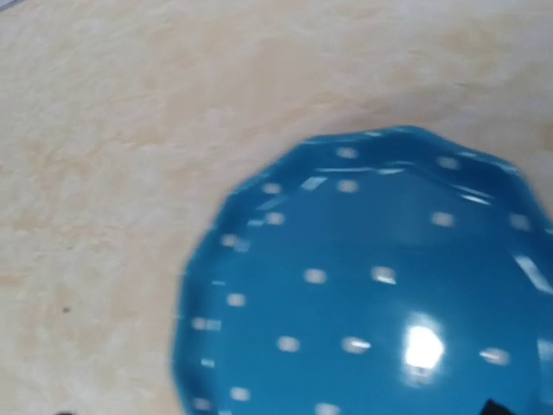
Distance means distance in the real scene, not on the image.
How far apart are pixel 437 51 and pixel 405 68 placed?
0.024 meters

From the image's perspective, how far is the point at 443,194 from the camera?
194mm

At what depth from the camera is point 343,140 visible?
21.4cm

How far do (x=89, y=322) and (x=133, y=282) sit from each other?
5.0 centimetres

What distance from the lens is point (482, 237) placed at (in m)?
0.180

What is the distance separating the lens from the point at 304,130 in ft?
0.918

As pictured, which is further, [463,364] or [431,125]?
[431,125]

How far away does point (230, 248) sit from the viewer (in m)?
0.236

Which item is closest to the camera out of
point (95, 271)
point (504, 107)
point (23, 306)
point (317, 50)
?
point (504, 107)

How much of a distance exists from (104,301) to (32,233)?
10.7 centimetres

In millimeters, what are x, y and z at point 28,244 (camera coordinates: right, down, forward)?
(-209, 31, 349)

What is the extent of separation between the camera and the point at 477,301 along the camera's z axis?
0.570 ft

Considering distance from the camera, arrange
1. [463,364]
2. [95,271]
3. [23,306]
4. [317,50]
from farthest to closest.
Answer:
1. [23,306]
2. [95,271]
3. [317,50]
4. [463,364]

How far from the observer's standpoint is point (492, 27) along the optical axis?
25.1 centimetres

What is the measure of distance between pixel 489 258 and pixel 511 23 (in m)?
0.166

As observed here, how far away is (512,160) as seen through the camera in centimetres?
22.9

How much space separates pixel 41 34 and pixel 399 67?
0.376 m

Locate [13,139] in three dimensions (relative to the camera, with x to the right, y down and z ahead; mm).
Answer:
(-254, -67, 394)

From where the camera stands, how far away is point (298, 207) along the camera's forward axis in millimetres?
228

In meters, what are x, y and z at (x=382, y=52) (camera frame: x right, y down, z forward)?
(0.072, -0.101, 0.274)

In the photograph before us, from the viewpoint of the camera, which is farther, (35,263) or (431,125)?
(35,263)

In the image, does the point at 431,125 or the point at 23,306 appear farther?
the point at 23,306

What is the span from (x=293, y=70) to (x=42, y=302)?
10.42 inches
